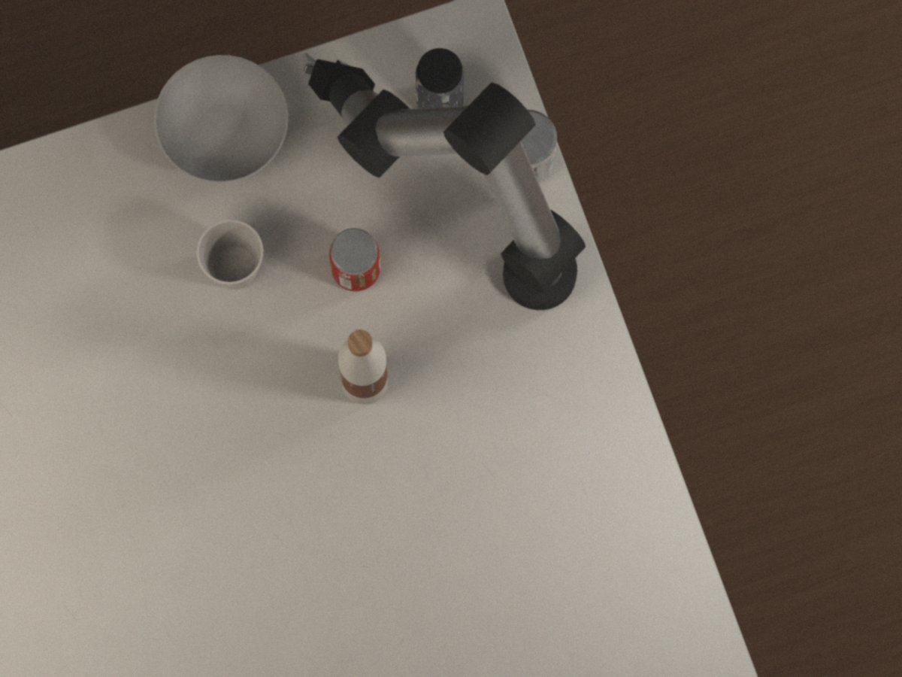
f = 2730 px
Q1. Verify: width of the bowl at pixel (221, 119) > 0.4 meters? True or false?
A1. False

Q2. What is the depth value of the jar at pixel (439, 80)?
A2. Approx. 3.50 meters

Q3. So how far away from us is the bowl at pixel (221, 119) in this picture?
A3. Approx. 3.62 meters

